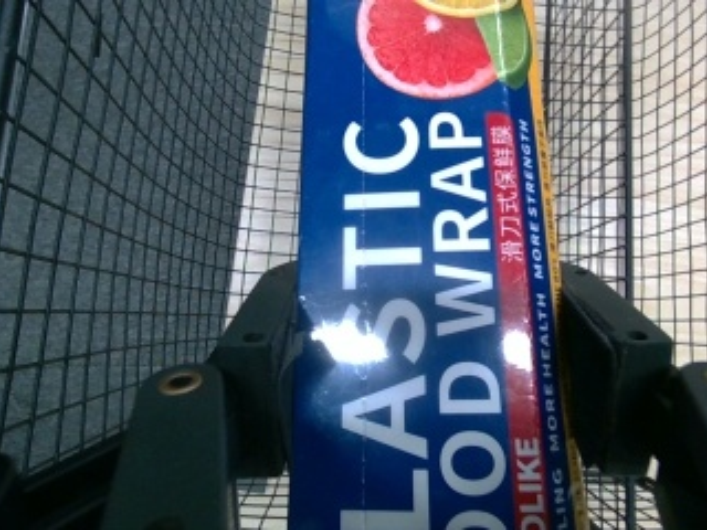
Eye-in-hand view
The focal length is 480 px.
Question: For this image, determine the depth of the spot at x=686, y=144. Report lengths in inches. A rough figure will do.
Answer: 13 inches

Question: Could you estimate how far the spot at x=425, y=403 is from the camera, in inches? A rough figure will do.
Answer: 3 inches

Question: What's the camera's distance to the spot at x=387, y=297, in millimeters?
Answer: 85 millimeters

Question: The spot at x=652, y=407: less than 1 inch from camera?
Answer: no

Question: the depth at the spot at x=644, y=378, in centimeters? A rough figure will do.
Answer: 7 centimeters

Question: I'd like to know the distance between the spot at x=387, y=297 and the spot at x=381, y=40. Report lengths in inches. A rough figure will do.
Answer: 2 inches

